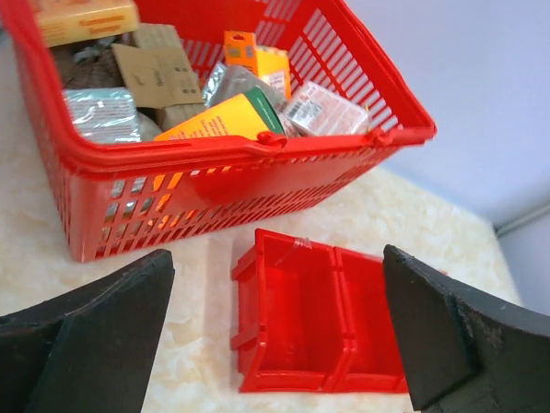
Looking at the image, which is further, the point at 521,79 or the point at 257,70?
the point at 521,79

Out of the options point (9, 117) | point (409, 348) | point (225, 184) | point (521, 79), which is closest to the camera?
point (409, 348)

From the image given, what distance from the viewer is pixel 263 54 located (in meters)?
0.518

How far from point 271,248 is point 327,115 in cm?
20.4

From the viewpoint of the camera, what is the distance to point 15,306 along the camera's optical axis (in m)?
0.344

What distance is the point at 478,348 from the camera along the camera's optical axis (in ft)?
0.252

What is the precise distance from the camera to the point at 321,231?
61.5cm

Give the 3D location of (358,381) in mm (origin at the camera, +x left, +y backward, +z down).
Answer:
(-105, -447, 219)

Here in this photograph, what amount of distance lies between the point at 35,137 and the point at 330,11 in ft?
1.485

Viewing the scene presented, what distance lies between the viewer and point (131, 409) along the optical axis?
0.350ft

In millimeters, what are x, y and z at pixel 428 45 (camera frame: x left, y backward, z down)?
(-268, -625, -280)

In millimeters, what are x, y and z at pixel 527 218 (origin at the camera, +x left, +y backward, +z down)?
(-671, -948, 33)

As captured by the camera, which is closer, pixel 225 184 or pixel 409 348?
pixel 409 348

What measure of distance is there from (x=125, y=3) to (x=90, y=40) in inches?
2.18

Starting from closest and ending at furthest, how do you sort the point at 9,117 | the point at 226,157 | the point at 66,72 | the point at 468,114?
the point at 226,157 < the point at 66,72 < the point at 9,117 < the point at 468,114

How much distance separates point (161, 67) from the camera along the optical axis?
0.396 metres

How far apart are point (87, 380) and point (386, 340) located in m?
0.502

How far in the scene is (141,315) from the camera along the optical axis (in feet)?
0.377

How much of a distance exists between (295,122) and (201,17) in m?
0.196

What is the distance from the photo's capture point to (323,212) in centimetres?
64.6

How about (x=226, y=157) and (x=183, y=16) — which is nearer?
(x=226, y=157)

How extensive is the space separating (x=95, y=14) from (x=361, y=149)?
308 millimetres

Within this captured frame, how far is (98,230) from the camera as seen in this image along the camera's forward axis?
1.042 ft
